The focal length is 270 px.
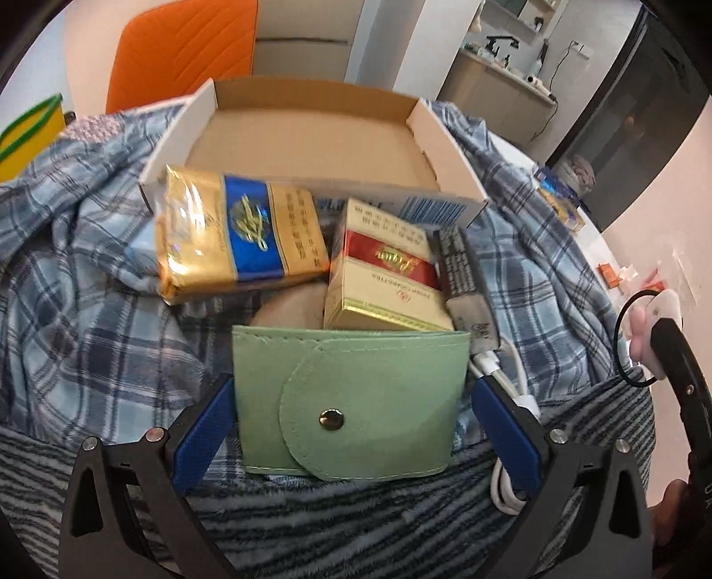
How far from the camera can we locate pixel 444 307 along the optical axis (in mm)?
124

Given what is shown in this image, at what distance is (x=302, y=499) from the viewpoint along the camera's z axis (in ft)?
0.271

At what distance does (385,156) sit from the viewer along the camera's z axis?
0.233 metres

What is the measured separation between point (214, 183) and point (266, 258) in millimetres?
41

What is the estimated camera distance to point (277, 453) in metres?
0.095

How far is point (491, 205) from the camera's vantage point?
0.785ft

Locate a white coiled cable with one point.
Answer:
(527, 405)

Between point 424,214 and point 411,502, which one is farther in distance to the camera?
point 424,214

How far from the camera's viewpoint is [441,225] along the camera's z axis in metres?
0.190

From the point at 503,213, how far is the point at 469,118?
0.216 metres

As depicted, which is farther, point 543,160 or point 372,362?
point 543,160

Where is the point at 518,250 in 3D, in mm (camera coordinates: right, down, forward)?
(153, -44, 221)

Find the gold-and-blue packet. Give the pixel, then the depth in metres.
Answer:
[240, 241], 0.104 metres

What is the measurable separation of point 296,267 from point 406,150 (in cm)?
20.2

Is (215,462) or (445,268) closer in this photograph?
(215,462)

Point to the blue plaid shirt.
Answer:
[89,312]

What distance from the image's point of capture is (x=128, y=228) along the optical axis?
0.144m

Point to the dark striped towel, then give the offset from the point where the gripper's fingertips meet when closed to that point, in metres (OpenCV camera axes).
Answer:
(356, 526), offset (0.001, 0.058, -0.048)

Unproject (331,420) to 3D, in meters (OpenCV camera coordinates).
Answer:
(-0.009, 0.047, 0.097)

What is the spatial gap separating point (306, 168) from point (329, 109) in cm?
11.8

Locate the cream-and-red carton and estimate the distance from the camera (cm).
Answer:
[387,276], 12.0 cm

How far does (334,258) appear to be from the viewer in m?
0.135

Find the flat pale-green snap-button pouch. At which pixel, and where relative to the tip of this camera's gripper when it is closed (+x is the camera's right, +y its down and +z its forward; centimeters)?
(352, 401), offset (-0.1, 0.4, -3.3)
